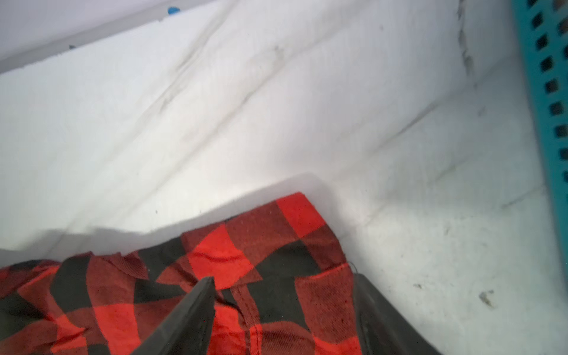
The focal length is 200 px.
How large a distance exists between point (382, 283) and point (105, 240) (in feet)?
0.772

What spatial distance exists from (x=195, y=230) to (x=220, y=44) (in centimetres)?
13.9

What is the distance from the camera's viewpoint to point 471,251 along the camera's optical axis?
0.123 metres

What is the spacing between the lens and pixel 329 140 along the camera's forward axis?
142mm

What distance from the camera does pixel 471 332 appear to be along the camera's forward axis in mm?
123

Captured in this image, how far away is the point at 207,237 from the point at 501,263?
0.188 m

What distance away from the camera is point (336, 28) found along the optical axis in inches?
5.58

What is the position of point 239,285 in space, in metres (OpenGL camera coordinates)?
(-0.030, -0.076, -0.142)

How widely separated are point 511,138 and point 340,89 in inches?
4.15

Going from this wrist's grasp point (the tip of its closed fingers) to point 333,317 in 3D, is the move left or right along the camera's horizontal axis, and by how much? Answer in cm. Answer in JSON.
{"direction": "right", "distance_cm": 3.3}

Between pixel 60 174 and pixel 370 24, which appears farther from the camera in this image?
pixel 60 174

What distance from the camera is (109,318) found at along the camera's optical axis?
15.8 centimetres

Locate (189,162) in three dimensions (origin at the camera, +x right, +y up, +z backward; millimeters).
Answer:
(-76, 8, -165)

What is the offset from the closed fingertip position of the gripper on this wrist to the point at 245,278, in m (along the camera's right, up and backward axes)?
(-0.024, -0.018, -0.044)

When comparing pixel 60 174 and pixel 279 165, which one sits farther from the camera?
pixel 60 174

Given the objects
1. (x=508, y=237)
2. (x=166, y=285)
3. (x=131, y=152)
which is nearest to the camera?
(x=508, y=237)

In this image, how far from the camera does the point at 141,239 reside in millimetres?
174

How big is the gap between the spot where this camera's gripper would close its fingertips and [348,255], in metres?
0.066

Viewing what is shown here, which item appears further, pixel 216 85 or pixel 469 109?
pixel 216 85

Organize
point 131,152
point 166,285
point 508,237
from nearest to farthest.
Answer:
point 508,237
point 166,285
point 131,152

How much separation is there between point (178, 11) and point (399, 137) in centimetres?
20.4

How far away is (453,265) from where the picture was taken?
12.5cm

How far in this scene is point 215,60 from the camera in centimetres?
16.1

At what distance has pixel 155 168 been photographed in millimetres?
172

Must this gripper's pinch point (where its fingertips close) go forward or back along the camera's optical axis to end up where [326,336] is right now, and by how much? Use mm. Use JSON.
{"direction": "forward", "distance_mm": 29}

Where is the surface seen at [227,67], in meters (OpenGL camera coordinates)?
(-0.042, 0.078, -0.159)

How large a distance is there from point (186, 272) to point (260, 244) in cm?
6.2
